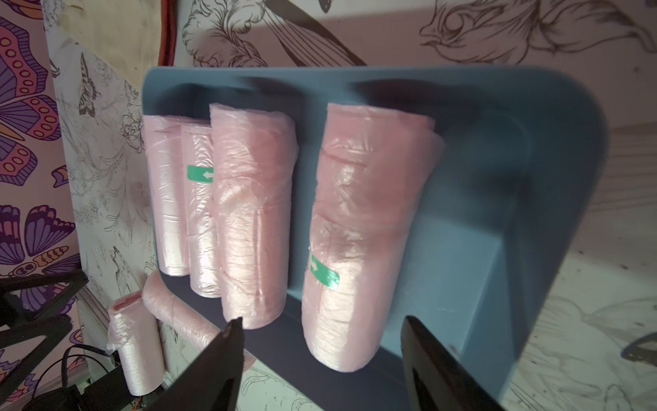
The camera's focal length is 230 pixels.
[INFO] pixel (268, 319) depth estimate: 16 cm
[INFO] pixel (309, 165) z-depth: 17 cm
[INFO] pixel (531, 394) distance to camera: 12 cm
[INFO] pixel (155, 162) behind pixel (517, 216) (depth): 7 cm
